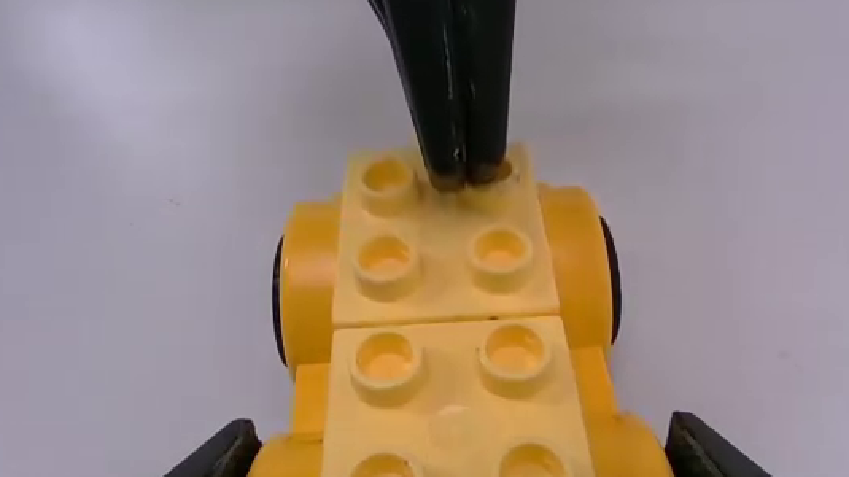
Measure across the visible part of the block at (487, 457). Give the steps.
Real size ≈ 3.1 cm
Opposite edges: (323, 457), (590, 457)
Apparent size = 590 - 323 = 267 px
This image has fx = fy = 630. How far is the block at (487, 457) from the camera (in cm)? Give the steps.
Depth = focal length * real size / apparent size = 630 * 3.1 / 267 = 7.3 cm
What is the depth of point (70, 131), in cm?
18.1
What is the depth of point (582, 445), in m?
0.073
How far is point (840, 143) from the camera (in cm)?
16.7
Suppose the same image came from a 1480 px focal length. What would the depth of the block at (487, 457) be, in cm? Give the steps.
Depth = focal length * real size / apparent size = 1480 * 3.1 / 267 = 17.2 cm
